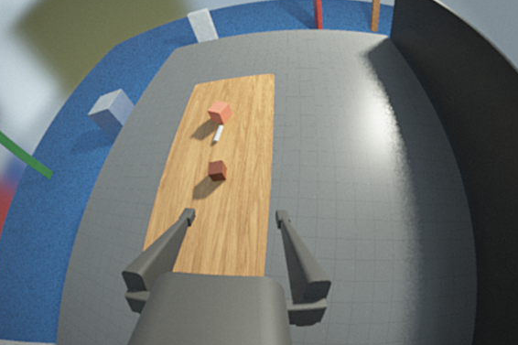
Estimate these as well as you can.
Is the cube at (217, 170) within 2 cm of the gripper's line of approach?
No
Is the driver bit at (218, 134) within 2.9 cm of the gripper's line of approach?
No
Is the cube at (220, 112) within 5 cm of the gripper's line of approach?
No
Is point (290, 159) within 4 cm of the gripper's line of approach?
No
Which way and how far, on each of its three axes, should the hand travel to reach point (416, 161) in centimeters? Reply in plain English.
The gripper-frame move from the fingertips to point (416, 161) is 31.7 cm to the right, 2.3 cm up and 15.2 cm forward.
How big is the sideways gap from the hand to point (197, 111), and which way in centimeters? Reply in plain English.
The side offset from the fingertips to point (197, 111) works out to 11.1 cm to the left.
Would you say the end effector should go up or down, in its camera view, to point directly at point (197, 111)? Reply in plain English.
To be aimed dead at point (197, 111), I should move in my camera view up.
